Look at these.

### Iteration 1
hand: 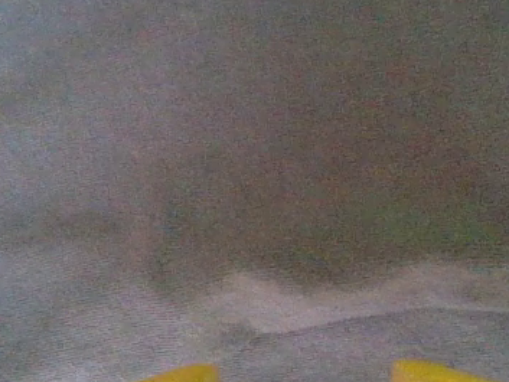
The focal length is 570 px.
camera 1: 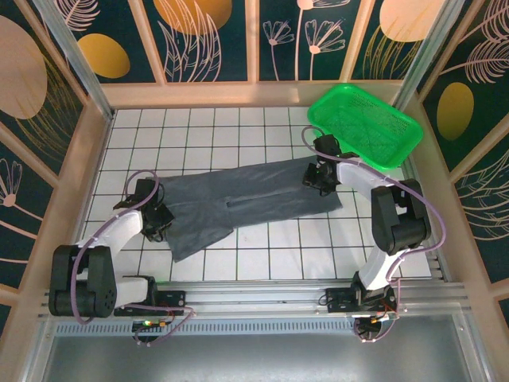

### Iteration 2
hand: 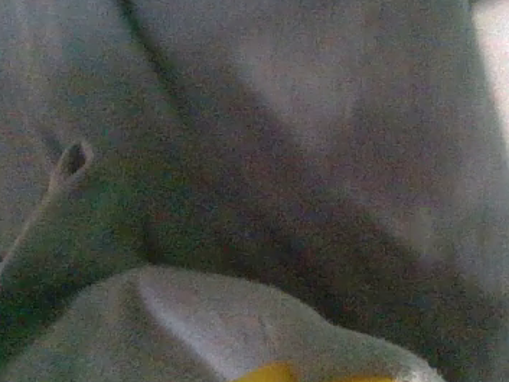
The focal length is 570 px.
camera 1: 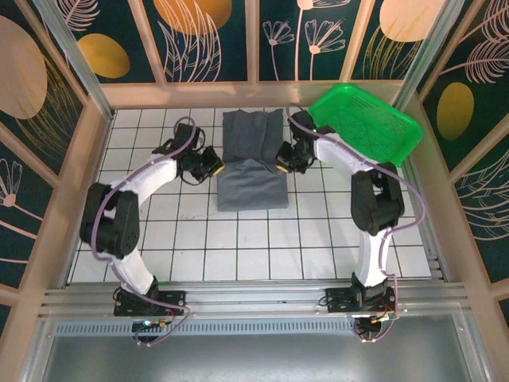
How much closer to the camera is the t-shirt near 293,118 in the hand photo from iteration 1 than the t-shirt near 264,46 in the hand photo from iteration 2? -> 2.8 centimetres.
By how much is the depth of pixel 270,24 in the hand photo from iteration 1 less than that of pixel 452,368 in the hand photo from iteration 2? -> 3.4 centimetres.
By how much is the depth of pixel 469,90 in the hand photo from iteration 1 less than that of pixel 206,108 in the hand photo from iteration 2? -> 6.0 centimetres.
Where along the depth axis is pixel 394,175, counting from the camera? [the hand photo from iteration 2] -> Approximately 14.7 centimetres.
